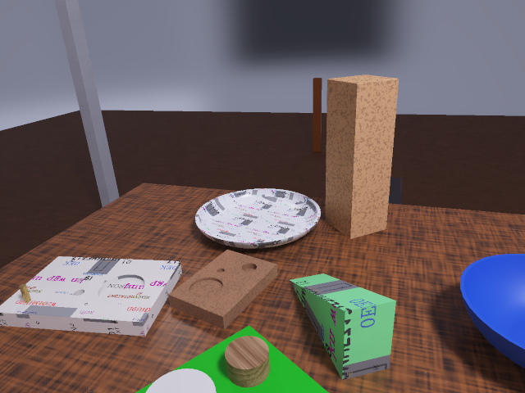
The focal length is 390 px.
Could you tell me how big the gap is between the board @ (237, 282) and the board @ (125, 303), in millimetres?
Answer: 8
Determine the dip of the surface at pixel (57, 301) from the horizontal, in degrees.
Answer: 0
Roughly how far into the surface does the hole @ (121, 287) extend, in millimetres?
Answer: 5
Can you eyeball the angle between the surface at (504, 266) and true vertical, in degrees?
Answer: 22
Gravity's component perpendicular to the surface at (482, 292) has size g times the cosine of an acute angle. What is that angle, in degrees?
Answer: 51
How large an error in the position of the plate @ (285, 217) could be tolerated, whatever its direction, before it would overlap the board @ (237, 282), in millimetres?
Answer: 8
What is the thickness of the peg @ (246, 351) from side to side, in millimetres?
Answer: 34
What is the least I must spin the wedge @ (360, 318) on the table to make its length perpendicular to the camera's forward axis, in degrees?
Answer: 76
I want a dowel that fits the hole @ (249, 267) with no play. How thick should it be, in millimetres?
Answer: 17
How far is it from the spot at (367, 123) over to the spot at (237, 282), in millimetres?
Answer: 237
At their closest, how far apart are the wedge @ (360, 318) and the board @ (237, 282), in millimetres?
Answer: 16
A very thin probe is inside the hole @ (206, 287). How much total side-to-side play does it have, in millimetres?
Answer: 35
